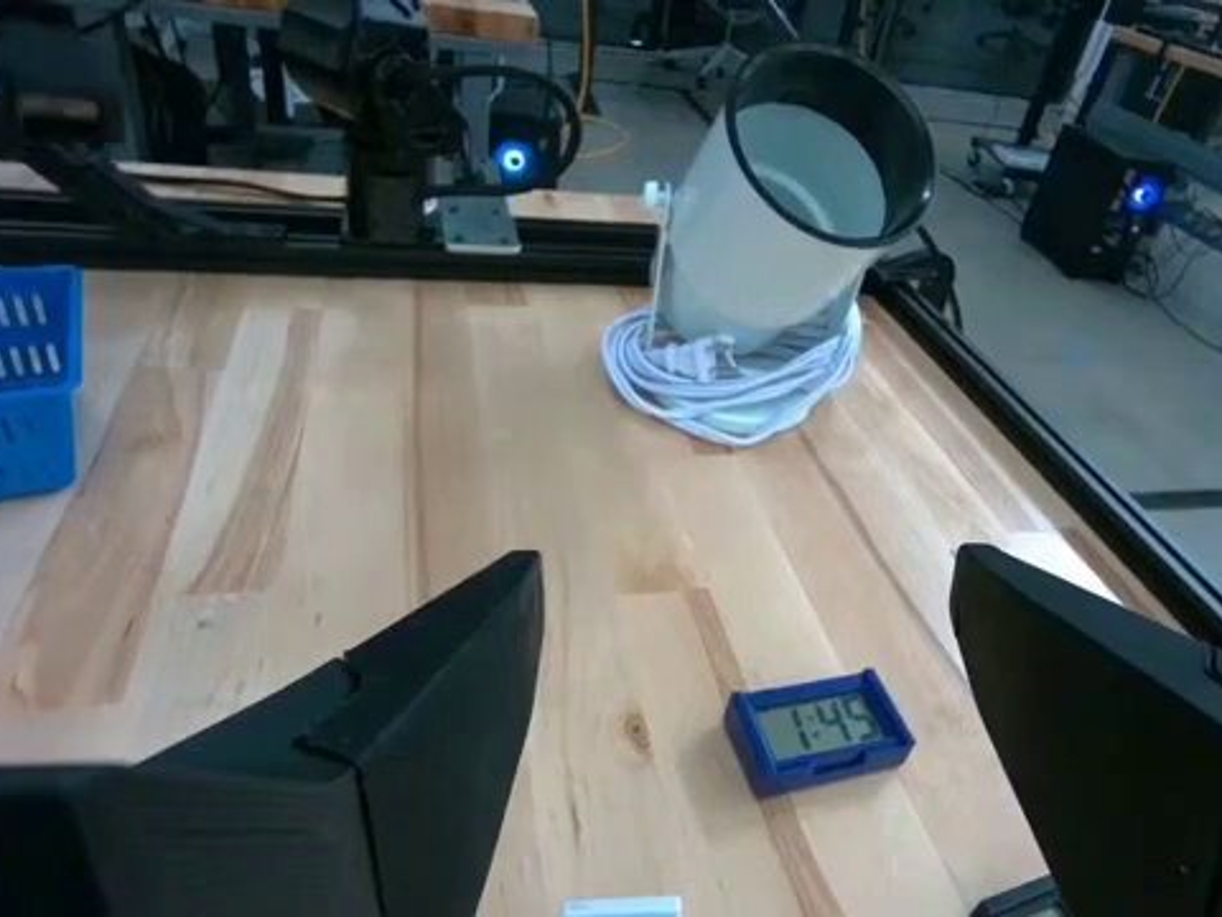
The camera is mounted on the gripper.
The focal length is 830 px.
(1) How wide do my fingers need to spread to hold the small blue clock? Answer in a sentence.
Solution: Edge to edge, the small blue clock spans 0.035 m.
(2) Give the depth of the small blue clock relative to the camera. Answer in a sentence.
Solution: The depth at the small blue clock is 0.302 m.
(3) Give an estimate of the overall length of the small blue clock. Answer in a sentence.
Solution: From one end to the other, the small blue clock is roughly 0.063 m.
